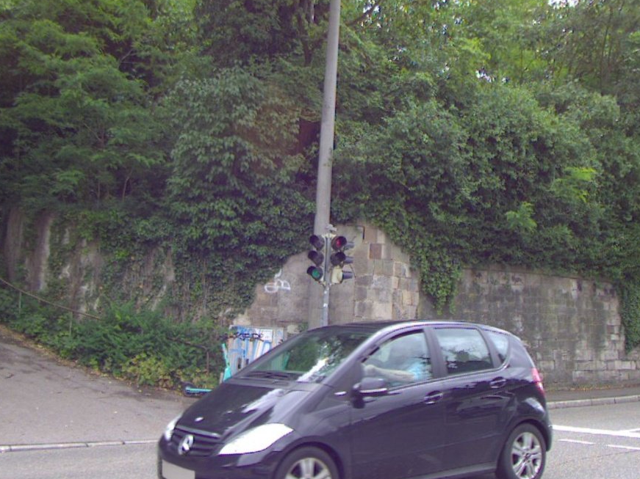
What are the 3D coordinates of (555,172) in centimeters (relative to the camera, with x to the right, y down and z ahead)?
(511, -136, 1654)

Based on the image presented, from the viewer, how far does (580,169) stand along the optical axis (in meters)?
16.6

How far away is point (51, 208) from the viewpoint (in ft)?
57.1

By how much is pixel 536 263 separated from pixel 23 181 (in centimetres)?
1378

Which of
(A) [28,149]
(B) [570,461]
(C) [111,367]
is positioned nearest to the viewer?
(B) [570,461]

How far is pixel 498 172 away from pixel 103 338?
953 centimetres

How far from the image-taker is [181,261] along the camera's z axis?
15.5 m

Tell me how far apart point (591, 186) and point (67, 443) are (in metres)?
15.0

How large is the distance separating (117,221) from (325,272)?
210 inches

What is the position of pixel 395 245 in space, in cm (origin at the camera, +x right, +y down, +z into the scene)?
(156, 14, 1548)

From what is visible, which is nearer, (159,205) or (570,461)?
(570,461)

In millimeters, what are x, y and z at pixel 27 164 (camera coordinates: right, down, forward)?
(-8179, -2008, 19958)

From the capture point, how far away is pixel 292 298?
15.1m

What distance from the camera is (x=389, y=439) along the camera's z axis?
5886 millimetres

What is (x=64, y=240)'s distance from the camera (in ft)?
55.2

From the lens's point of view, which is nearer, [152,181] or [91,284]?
[91,284]

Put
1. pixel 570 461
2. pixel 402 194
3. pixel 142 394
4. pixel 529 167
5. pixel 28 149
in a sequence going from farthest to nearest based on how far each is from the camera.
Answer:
pixel 28 149
pixel 529 167
pixel 402 194
pixel 142 394
pixel 570 461

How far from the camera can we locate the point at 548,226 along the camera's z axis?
17.4m

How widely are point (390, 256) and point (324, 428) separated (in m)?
9.65

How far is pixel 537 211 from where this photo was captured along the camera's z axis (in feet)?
57.8

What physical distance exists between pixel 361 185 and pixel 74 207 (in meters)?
6.95

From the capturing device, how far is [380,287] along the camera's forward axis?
15188mm

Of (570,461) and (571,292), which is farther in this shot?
(571,292)
